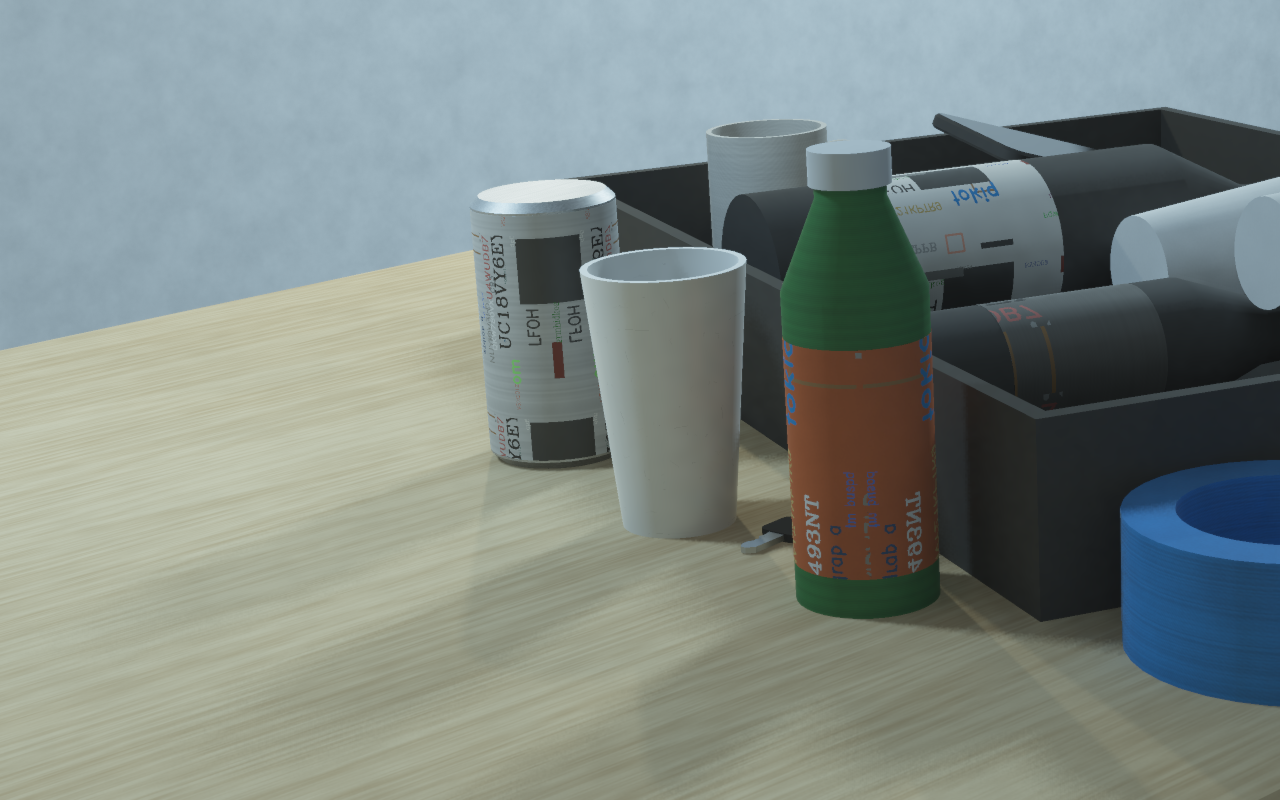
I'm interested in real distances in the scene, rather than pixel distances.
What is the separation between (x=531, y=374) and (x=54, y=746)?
32.5 centimetres

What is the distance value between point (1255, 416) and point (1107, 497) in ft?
0.208

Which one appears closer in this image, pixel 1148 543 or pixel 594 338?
pixel 1148 543

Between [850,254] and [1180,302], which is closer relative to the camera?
[850,254]

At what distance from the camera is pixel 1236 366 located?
3.443 ft

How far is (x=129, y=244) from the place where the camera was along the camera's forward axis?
3239 millimetres

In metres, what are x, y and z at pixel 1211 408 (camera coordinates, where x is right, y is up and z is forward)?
(0.203, -0.003, 0.827)

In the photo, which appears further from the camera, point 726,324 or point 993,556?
point 726,324

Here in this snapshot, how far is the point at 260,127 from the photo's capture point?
3.313m

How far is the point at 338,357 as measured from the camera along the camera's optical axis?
128.8cm

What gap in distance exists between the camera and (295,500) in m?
1.030

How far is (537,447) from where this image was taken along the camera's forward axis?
3.430 feet

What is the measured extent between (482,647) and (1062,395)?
12.37 inches

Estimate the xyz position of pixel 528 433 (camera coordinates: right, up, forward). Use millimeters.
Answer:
(-50, -15, 1045)

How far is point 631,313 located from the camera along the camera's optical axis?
913 millimetres

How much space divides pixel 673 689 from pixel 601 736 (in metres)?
0.043

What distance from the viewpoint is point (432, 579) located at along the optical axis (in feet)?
3.001
